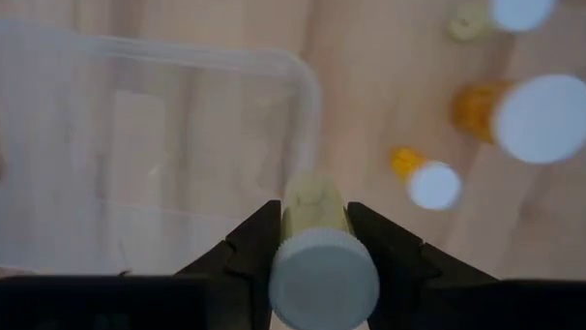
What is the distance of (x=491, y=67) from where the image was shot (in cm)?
21.9

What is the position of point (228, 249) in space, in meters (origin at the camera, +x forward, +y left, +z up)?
(0.071, 0.015, -0.019)

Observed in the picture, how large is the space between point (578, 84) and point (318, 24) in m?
0.149

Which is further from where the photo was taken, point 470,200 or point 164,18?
point 470,200

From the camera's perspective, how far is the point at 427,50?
217 mm

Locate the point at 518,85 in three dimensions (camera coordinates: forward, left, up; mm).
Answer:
(163, -118, 41)

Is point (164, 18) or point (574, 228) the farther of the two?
point (574, 228)

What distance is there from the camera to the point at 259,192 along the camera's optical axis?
24.7 cm

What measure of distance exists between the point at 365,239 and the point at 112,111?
0.734ft

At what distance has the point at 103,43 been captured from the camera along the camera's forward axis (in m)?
0.221

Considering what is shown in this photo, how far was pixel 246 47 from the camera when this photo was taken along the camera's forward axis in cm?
22.0

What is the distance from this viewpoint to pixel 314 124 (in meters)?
0.233

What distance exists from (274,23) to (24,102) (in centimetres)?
19.8

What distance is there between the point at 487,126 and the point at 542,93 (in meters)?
0.028

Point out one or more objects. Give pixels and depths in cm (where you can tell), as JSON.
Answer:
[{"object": "clear bin", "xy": [124, 153]}, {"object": "pale medicine bottle", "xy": [318, 250], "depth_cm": 7.0}]

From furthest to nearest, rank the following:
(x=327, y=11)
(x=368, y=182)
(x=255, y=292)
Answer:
(x=368, y=182) → (x=327, y=11) → (x=255, y=292)

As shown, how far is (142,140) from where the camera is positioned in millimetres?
239

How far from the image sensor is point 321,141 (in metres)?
0.236
